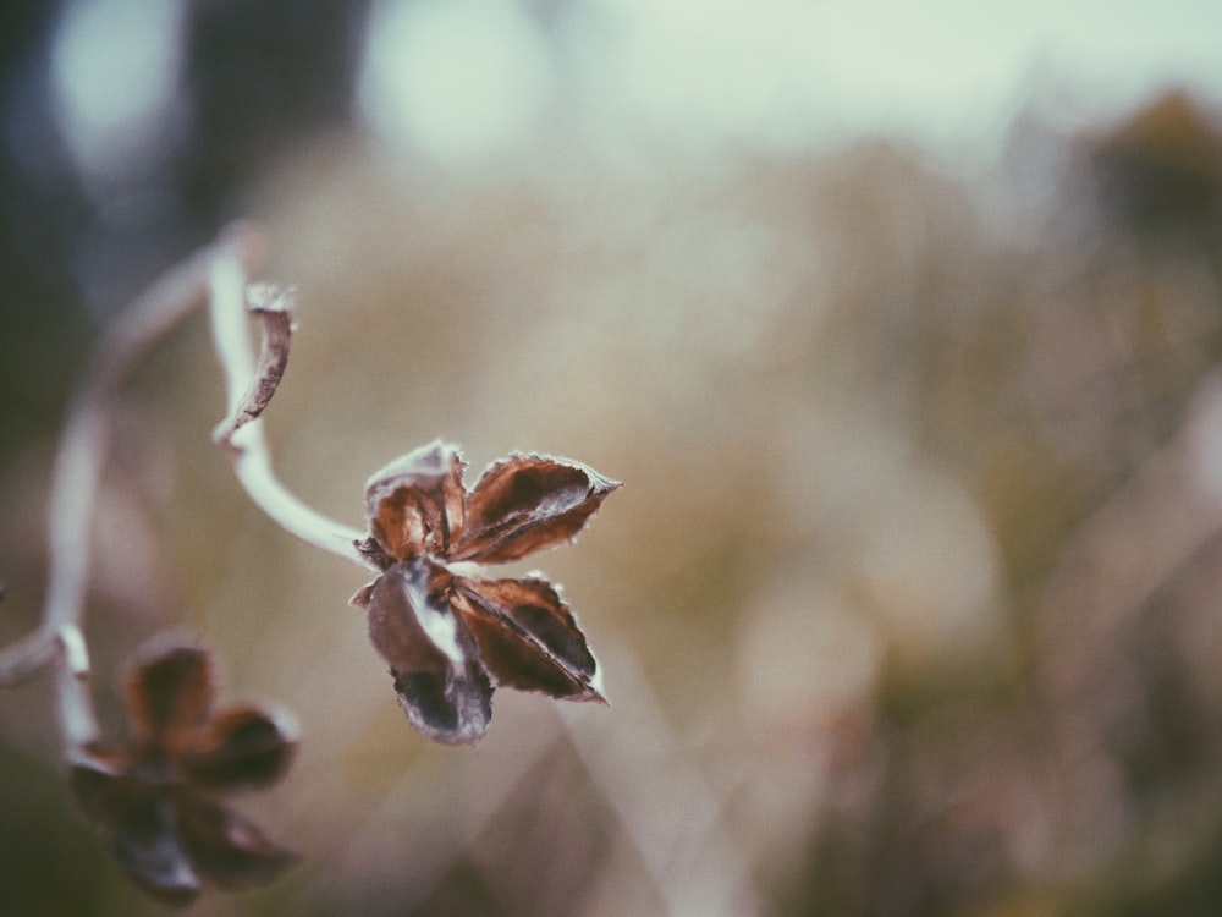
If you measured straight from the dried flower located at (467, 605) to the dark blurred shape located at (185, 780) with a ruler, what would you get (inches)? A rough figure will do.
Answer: 1
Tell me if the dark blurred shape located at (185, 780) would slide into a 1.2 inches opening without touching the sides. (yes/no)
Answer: Yes
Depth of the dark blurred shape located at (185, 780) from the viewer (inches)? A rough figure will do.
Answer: 3
